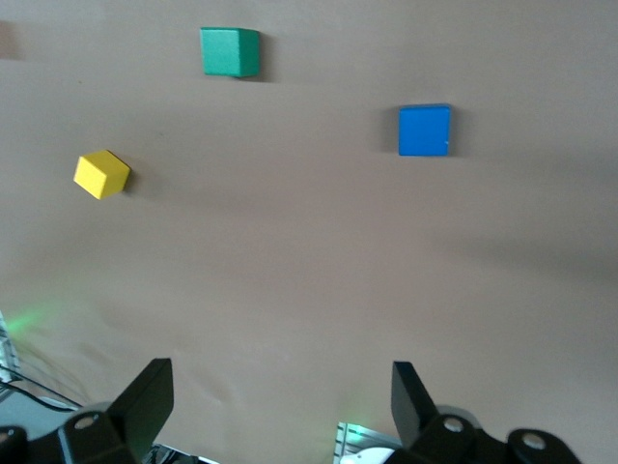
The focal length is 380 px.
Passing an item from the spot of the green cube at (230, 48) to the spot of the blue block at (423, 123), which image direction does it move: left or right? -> right
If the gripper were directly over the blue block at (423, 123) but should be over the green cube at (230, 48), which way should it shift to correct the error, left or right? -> left
